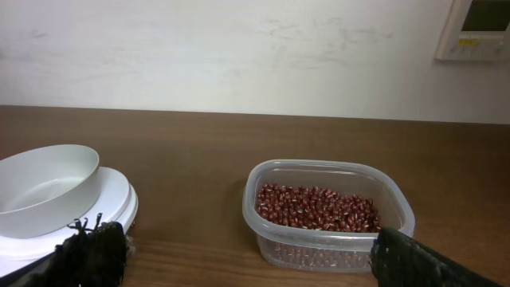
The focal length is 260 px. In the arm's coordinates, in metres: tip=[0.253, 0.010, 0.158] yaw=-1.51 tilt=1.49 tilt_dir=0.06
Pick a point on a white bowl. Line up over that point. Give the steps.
White bowl: pixel (49, 190)
Going straight down, the gripper lands: below the picture
Offset right in the picture ≈ -0.252 m
Offset up in the picture ≈ 0.181 m
Picture right, in the arm's axes = (cos(yaw), sin(yaw)) = (cos(-1.51), sin(-1.51)) = (0.061, -0.998)
Picture up, in the arm's axes = (-sin(yaw), cos(yaw)) = (0.998, 0.061)
Move = offset right × picture right + offset up × picture up = -0.252 × (0.061, -0.998) + 0.181 × (0.998, 0.061) = (0.165, 0.263) m
New position = tip + move = (0.253, 0.010) + (0.165, 0.263) = (0.418, 0.273) m
Length of the move = √(0.165² + 0.263²) = 0.310 m
Lined up to begin with (within 0.02 m)? 0.310 ≥ 0.02, so no
